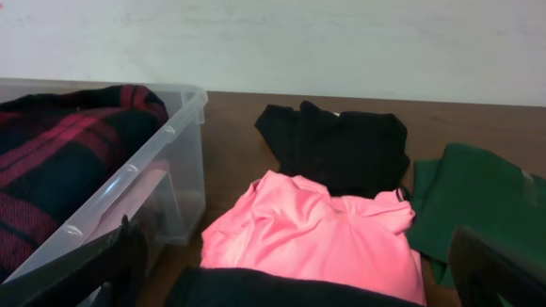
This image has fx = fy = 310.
Operator: If the robot picked up the black garment seen at <342, 150> and carried it over to the pink garment seen at <294, 233>, would it move up or down in the image?
(1) down
(2) up
Robot: (1) down
Operator: Relative to the green cloth seen at <475, 192>, how far left/right, up/down and forward/back is the pink garment seen at <294, 233>, using the camera's directions?
(1) left 17.4 cm, then up 3.2 cm, then back 2.1 cm
(2) right 17.4 cm, then down 3.2 cm, then back 2.1 cm
(3) left 17.4 cm, then down 3.2 cm, then back 2.1 cm
(4) right 17.4 cm, then up 3.2 cm, then back 2.1 cm
Robot: (3) left 17.4 cm, then down 3.2 cm, then back 2.1 cm
Operator: For the green cloth seen at <475, 192>, the stationary target, which direction must the plaid cloth seen at <72, 134> be moved horizontally in the image?
(1) left
(2) right
Robot: (2) right
Operator: If the gripper heads right from where it is now, is it moving toward the black garment seen at <342, 150>?
(1) No
(2) Yes
Robot: (2) Yes
Operator: Relative to the camera, is the black garment seen at <342, 150> closer or farther than the plaid cloth seen at <72, 134>?
(1) closer
(2) farther
Robot: (2) farther
Operator: To get to the green cloth seen at <475, 192>, does the plaid cloth seen at <72, 134> need to travel up or down in the frame?
(1) down
(2) up
Robot: (1) down
